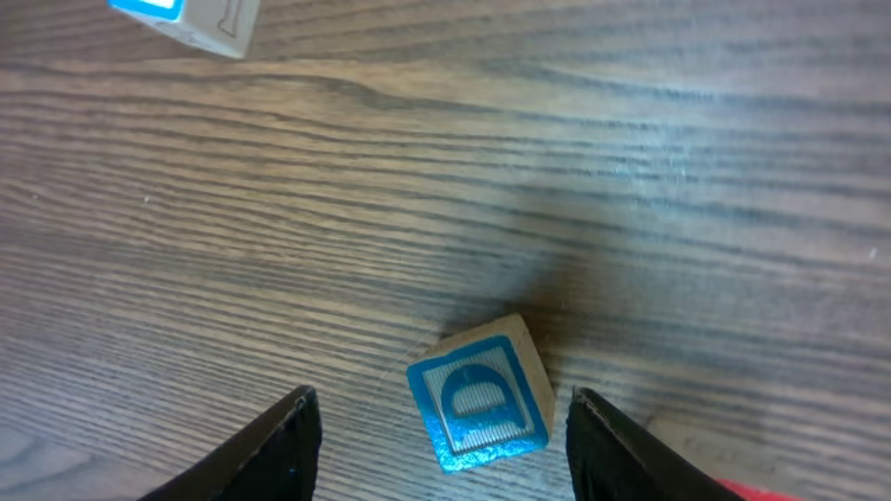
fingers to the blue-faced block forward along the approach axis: 0.6 inches
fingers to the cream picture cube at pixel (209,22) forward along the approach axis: 3.6 inches
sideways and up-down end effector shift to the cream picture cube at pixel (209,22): 3.0 inches to the left and 3.1 inches up
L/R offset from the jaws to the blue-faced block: 0.4 inches to the right
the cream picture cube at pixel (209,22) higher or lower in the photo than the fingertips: higher
